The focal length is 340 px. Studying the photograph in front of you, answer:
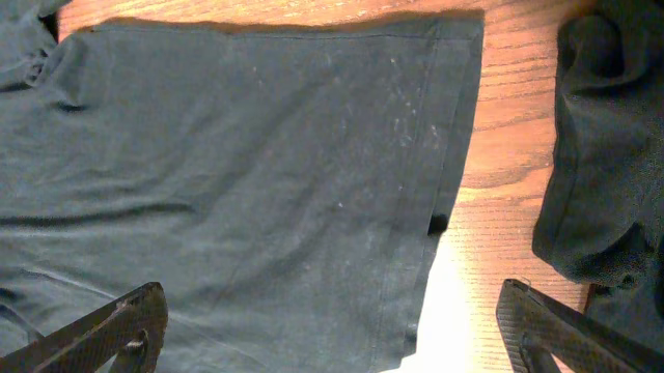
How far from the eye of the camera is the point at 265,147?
253 mm

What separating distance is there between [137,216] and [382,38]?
0.254 m

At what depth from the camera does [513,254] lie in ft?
0.746

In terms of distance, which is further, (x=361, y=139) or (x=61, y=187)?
(x=61, y=187)

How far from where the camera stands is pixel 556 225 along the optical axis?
8.11 inches

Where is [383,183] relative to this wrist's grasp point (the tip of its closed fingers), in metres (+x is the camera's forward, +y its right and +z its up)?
(0.143, 0.039, 0.036)

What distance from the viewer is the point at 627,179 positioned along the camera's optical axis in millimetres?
179

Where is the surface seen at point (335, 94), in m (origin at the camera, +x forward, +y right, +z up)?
(0.231, 0.005, 0.062)

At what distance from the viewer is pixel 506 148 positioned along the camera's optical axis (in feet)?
0.697

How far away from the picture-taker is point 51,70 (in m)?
0.284

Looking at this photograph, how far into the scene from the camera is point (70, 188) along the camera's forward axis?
1.024ft

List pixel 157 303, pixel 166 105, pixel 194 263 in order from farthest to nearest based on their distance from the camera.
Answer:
pixel 194 263 → pixel 166 105 → pixel 157 303

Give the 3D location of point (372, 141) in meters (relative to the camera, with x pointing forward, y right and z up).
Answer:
(0.232, 0.030, 0.030)

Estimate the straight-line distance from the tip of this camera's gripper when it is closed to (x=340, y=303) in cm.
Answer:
18.6

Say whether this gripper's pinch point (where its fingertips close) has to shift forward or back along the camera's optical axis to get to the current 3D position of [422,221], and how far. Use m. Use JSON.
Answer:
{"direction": "forward", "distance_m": 0.143}

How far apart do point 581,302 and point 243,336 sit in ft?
0.872

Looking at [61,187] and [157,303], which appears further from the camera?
[61,187]

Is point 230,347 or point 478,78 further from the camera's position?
point 230,347

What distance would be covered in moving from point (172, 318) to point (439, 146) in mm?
286

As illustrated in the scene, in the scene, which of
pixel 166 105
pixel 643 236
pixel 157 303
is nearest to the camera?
pixel 157 303

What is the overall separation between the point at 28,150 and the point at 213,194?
0.196 metres

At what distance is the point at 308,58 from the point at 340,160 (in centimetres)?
7.3

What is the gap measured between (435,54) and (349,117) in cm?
6.7

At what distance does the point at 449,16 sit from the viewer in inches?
7.98

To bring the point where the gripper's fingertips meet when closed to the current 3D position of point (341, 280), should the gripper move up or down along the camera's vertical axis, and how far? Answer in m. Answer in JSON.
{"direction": "down", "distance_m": 0.040}

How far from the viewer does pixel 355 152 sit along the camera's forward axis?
0.238 metres

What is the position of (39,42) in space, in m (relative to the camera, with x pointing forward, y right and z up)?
(0.280, -0.242, 0.119)
